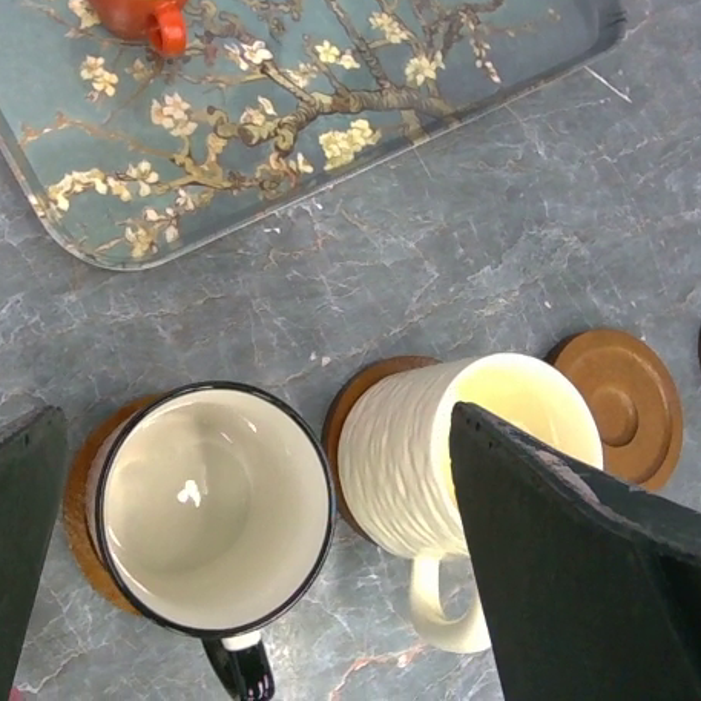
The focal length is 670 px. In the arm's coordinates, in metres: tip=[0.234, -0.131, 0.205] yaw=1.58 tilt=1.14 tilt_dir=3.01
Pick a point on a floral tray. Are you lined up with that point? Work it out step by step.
Floral tray: pixel (345, 57)
Spot straight below the gripper: (148, 457)
Offset right in the image ≈ 0.113 m
Offset up in the image ≈ 0.243 m
Image right, in the arm's axes = (cos(yaw), sin(yaw)) = (cos(1.58), sin(1.58)) = (-0.009, 1.000)
Image up, in the arm's axes = (-sin(yaw), cos(yaw)) = (-1.000, -0.009)
Move = offset right × image right + offset up × image up = 0.113 × (-0.009, 1.000) + 0.243 × (-1.000, -0.009) = (-0.244, 0.111) m
Goal = tip + move = (0.234, -0.131) + (-0.244, 0.111) = (-0.010, -0.020) m
Length of the move = √((-0.244)² + 0.111²) = 0.268 m
Lined up (within 0.02 m)? 0.268 ≥ 0.02, so no
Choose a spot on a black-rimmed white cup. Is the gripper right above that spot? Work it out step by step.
Black-rimmed white cup: pixel (210, 490)
Spot straight below the gripper: (148, 457)
Offset right in the image ≈ 0.032 m
Offset up in the image ≈ -0.015 m
Image right, in the arm's axes = (cos(yaw), sin(yaw)) = (cos(1.58), sin(1.58)) = (-0.009, 1.000)
Image up, in the arm's axes = (-sin(yaw), cos(yaw)) = (-1.000, -0.009)
Move = offset right × image right + offset up × image up = 0.032 × (-0.009, 1.000) + (-0.015) × (-1.000, -0.009) = (0.015, 0.032) m
Goal = tip + move = (0.234, -0.131) + (0.015, 0.032) = (0.249, -0.099) m
Length of the move = √(0.015² + 0.032²) = 0.035 m
Lined up (within 0.02 m)? 0.035 ≥ 0.02, so no
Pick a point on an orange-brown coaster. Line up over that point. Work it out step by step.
Orange-brown coaster: pixel (359, 385)
Spot straight below the gripper: (148, 457)
Offset right in the image ≈ 0.115 m
Offset up in the image ≈ 0.040 m
Image right, in the arm's axes = (cos(yaw), sin(yaw)) = (cos(1.58), sin(1.58)) = (-0.009, 1.000)
Image up, in the arm's axes = (-sin(yaw), cos(yaw)) = (-1.000, -0.009)
Move = offset right × image right + offset up × image up = 0.115 × (-0.009, 1.000) + 0.040 × (-1.000, -0.009) = (-0.041, 0.115) m
Goal = tip + move = (0.234, -0.131) + (-0.041, 0.115) = (0.193, -0.016) m
Length of the move = √((-0.041)² + 0.115²) = 0.122 m
Lined up before the move (within 0.02 m)? 0.122 ≥ 0.02, so no
